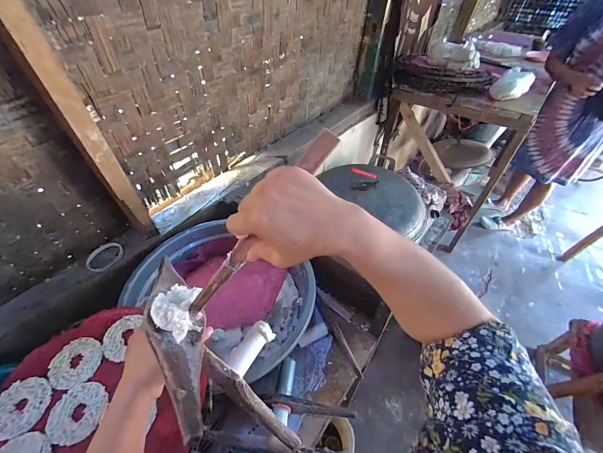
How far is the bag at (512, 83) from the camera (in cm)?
122.7
